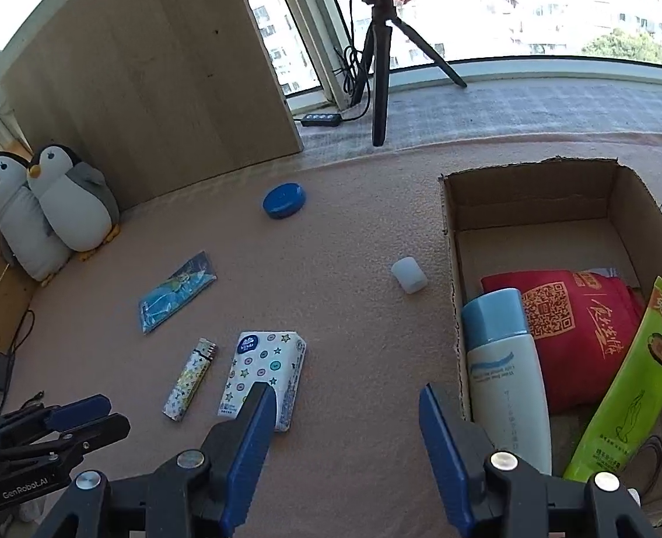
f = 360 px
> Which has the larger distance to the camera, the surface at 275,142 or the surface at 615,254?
surface at 275,142
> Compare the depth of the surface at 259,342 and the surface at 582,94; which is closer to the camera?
surface at 259,342
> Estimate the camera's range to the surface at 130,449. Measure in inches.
11.2
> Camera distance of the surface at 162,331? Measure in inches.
14.5
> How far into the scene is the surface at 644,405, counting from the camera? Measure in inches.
5.3
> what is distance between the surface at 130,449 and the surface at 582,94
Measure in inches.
29.2
